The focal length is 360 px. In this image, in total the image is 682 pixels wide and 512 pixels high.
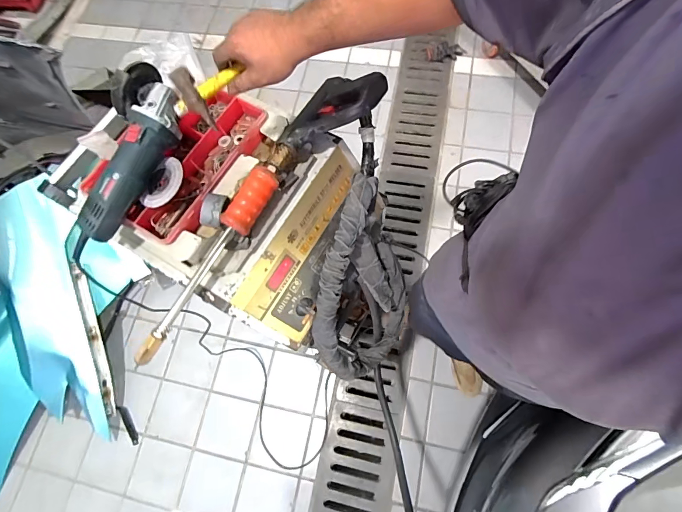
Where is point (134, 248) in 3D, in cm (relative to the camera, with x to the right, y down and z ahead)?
(-36.6, -1.4, 63.8)

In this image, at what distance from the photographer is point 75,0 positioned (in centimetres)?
204.1

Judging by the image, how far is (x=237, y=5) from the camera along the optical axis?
2158 millimetres

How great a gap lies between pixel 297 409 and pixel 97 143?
1113mm

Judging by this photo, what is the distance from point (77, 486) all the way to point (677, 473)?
5.785 feet

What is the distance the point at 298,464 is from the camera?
1.317m

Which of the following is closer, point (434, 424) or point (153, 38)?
point (434, 424)

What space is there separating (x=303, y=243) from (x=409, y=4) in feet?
1.323

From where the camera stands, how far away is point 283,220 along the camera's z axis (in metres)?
0.635

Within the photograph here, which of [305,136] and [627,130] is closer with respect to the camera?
[627,130]

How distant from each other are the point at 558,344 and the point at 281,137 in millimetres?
530

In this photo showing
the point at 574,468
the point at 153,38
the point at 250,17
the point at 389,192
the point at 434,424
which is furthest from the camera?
the point at 153,38

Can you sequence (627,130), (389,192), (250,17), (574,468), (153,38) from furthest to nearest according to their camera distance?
(153,38) → (389,192) → (574,468) → (250,17) → (627,130)

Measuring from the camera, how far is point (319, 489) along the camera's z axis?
1278mm

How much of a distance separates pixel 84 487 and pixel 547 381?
1673 millimetres

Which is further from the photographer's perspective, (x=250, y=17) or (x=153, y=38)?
(x=153, y=38)

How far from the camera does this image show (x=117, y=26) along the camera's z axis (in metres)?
2.038

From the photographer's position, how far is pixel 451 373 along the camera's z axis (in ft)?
4.421

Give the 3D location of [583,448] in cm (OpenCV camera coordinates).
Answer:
(39.4, 31.2, 58.6)

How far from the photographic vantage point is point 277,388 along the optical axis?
1.385 metres

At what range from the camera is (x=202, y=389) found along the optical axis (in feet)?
4.589

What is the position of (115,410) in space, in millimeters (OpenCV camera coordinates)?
(-864, 593, 1381)

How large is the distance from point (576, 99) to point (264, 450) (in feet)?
4.786
